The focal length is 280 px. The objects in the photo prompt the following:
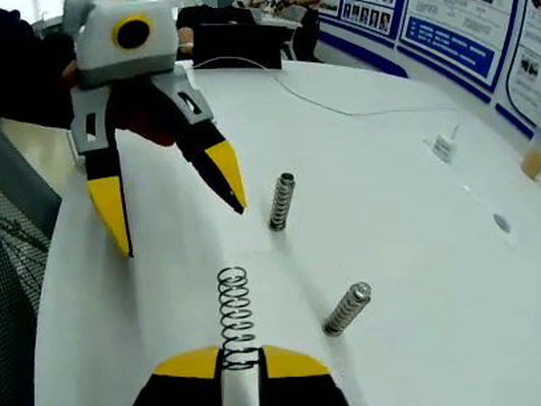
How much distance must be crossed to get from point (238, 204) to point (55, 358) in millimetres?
177

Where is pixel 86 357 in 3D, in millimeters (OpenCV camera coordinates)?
(-125, 107, 141)

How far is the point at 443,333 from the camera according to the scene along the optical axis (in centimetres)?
19.6

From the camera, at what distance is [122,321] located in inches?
6.66

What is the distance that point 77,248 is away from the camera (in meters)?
0.207

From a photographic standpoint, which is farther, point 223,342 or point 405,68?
point 405,68

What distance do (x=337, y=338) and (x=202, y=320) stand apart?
0.332ft

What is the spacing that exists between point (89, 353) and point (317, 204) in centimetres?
25.3

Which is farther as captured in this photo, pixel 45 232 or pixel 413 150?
pixel 413 150

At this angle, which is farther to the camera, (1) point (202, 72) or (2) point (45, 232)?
(1) point (202, 72)

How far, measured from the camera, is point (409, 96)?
0.722m

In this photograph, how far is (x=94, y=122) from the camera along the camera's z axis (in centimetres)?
15.5

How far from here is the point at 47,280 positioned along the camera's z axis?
0.176 meters

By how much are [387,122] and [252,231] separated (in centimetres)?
40.4

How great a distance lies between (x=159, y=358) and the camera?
156 millimetres

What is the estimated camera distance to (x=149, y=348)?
0.160 meters

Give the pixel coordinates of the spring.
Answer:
[238, 317]

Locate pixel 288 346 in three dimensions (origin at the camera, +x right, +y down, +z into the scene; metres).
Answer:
(0.014, 0.100, 0.178)
